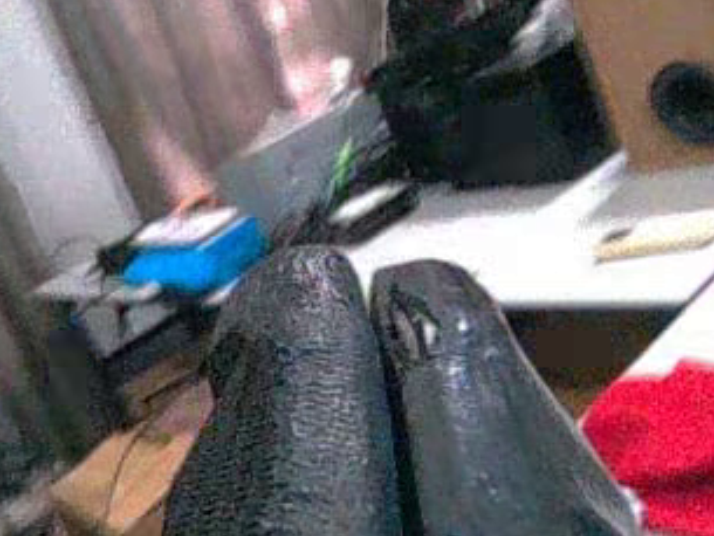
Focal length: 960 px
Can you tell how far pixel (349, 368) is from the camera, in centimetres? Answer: I'd estimate 7.5 cm.
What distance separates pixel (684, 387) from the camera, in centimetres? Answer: 72.1 cm or so.
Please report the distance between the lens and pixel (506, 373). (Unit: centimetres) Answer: Maybe 7.6 cm.
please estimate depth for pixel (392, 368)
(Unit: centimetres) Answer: The depth is 7.9 cm.
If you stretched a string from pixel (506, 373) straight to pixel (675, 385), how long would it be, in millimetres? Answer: About 696 mm, straight-line.
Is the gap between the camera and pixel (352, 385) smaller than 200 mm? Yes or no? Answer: yes
